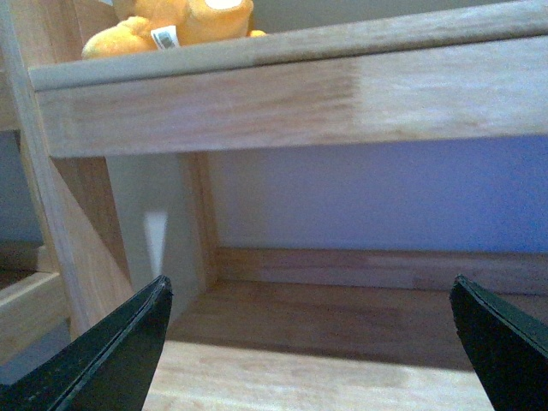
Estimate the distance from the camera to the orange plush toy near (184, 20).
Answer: Approximately 0.266 metres.
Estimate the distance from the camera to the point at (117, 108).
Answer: Approximately 0.246 metres.
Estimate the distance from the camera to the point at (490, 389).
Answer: Approximately 0.085 metres.
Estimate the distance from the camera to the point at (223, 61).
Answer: Approximately 0.217 metres.
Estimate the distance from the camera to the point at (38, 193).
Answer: Approximately 0.294 metres.
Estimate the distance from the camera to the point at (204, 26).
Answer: Approximately 0.265 metres.
